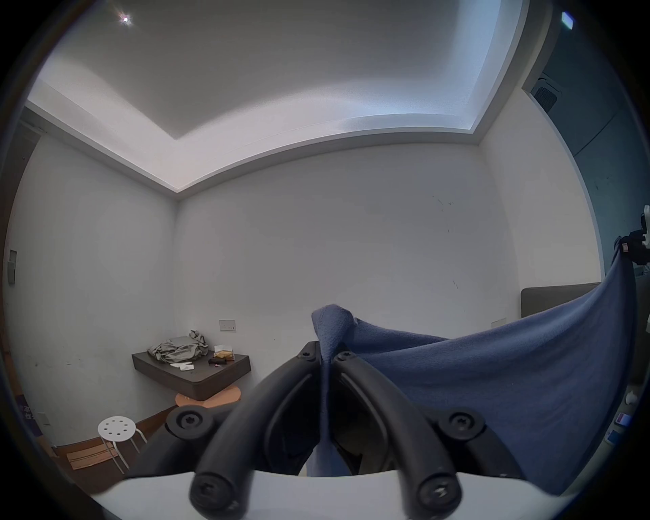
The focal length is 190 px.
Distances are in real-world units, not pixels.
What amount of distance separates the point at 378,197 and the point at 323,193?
0.427 m

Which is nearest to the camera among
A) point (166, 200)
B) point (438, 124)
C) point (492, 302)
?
point (492, 302)

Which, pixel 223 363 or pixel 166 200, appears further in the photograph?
pixel 166 200

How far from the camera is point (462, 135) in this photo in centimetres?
118.9

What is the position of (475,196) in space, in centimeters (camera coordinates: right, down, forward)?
(123.8, -53.4, 122.1)

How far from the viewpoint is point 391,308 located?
1.236m

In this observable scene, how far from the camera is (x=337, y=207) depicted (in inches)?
55.21

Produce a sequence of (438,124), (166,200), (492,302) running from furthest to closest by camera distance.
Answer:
(166,200) → (438,124) → (492,302)

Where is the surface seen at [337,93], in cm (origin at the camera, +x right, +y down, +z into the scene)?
(10.1, -139.4, 120.2)

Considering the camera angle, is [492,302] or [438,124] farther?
[438,124]

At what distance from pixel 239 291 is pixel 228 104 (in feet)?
5.189

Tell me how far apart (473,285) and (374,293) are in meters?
0.776

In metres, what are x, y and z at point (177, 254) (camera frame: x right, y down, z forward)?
(-1.567, -0.066, 1.650)

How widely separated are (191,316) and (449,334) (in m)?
2.209

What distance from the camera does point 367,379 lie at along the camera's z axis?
0.070m

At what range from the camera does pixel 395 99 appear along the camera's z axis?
1.248 metres

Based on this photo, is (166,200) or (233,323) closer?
(233,323)

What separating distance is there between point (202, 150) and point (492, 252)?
277.6 cm

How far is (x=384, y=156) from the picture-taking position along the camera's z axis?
1400 mm

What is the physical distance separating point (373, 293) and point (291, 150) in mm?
1304

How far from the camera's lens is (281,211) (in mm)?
1483

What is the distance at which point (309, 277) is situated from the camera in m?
1.369

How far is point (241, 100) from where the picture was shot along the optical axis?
1098mm
